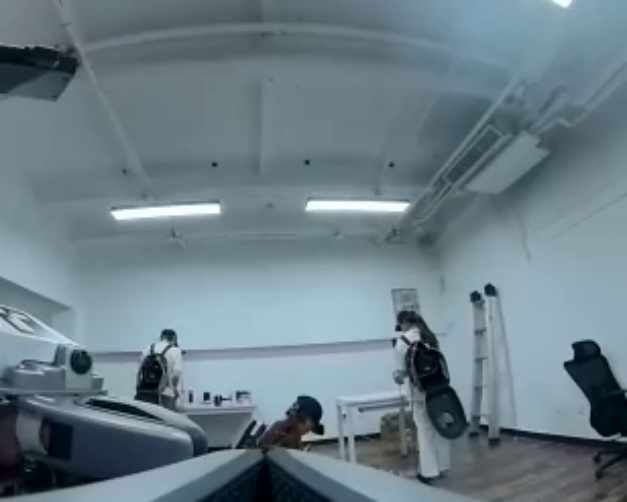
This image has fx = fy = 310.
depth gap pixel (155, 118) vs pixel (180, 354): 0.4 meters.
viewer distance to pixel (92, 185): 3.3 meters.
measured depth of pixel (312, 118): 3.1 meters.
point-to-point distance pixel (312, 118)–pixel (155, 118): 1.5 meters.
